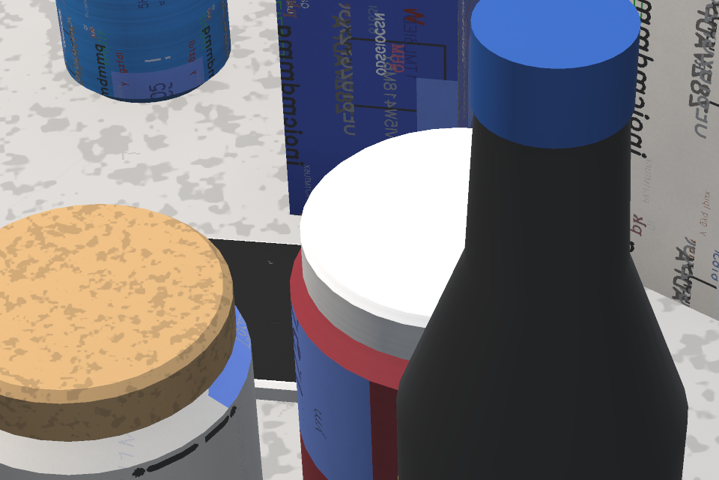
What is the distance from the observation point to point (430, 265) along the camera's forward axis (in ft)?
1.562

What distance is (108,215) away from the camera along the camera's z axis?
460 mm

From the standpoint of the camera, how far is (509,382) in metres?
0.383

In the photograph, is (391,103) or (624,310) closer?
(624,310)

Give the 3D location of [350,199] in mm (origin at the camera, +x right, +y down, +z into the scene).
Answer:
(-2, -10, 497)

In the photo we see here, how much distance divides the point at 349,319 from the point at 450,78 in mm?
182

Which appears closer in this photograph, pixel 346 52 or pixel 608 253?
pixel 608 253

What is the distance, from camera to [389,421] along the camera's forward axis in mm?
480

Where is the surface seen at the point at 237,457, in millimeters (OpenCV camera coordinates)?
(-27, 49, 450)

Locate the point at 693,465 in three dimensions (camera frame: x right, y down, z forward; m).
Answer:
(0.098, 0.066, 0.590)

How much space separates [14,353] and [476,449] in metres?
0.103

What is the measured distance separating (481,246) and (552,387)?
0.100 feet

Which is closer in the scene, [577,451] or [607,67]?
[607,67]

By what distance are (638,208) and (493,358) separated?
261 mm

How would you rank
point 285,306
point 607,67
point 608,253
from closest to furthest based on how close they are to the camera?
point 607,67 < point 608,253 < point 285,306

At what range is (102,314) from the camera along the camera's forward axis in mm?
433

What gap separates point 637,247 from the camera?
0.644m

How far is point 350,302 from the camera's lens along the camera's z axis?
0.469 meters

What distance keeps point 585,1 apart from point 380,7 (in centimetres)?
27.1

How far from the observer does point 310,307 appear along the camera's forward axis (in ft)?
1.610

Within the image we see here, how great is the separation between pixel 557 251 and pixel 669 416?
0.052 metres

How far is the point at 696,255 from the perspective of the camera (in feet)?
2.062

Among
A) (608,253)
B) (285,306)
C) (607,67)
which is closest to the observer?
(607,67)
